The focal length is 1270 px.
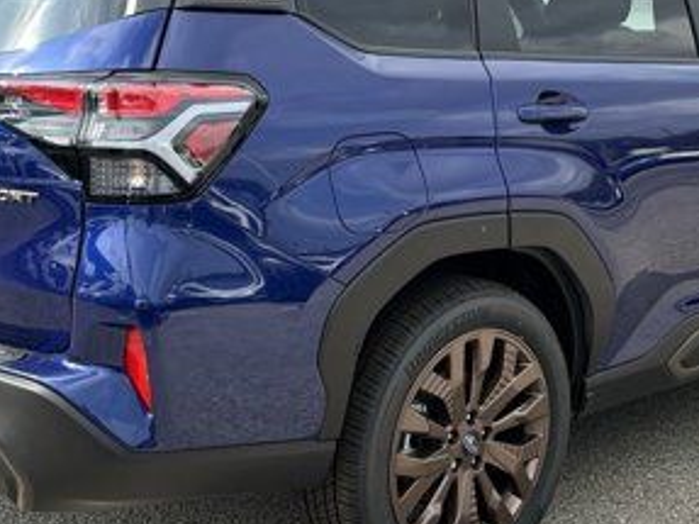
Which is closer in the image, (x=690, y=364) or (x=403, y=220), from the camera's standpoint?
(x=403, y=220)

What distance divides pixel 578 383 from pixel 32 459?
1.49m

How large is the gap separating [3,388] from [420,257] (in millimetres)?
904

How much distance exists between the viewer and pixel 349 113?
2630 mm

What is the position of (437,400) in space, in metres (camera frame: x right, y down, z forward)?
(0.21, 0.32, 2.94)

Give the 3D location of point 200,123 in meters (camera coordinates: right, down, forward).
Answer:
(-0.28, -0.26, 2.43)

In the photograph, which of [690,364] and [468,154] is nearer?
[468,154]

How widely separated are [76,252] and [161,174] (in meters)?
0.23

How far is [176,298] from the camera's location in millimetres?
2435

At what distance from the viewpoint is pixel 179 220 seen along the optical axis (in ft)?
7.95

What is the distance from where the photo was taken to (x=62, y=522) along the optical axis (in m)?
3.50

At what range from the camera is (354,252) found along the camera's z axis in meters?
2.64

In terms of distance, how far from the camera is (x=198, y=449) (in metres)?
2.57

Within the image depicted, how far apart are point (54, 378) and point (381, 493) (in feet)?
2.58

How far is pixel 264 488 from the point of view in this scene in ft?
8.82

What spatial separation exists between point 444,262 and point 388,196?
33 cm

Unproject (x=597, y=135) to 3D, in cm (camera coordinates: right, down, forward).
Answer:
(62, -32, 313)

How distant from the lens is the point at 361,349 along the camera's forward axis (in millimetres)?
2799

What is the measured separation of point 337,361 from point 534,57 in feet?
3.08

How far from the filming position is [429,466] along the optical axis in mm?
2922
